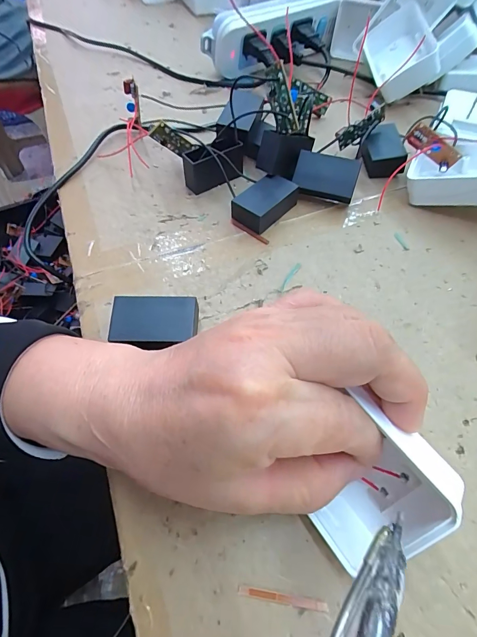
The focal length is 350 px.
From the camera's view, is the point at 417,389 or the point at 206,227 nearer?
the point at 417,389

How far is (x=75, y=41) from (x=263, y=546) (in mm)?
617

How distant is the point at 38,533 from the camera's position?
1.259 feet

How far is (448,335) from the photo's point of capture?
217 mm

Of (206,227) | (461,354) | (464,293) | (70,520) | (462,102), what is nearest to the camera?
(461,354)

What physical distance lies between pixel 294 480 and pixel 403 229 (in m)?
0.215

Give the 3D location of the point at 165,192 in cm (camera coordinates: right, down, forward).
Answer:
(-6.0, -10.4, 29.1)

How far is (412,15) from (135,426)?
0.484m

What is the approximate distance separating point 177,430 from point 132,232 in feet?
0.631

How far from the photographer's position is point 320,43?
414mm

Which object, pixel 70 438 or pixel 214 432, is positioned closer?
pixel 214 432

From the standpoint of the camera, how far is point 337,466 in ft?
0.455

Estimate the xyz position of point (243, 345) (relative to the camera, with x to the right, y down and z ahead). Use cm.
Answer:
(0.2, 0.9, 11.7)

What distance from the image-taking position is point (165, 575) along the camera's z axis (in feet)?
0.493

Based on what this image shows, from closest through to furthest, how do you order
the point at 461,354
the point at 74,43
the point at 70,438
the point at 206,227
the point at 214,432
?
the point at 214,432 < the point at 70,438 < the point at 461,354 < the point at 206,227 < the point at 74,43

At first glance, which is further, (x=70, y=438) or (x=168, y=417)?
(x=70, y=438)

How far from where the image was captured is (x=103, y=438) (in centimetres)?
13.5

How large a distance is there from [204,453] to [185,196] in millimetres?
231

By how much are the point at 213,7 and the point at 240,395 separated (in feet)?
2.137

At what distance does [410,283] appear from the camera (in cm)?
23.9

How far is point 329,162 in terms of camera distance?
0.892ft

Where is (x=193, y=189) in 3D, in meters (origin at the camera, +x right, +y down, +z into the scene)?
(-0.038, -0.109, 0.296)

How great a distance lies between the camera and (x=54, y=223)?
589mm
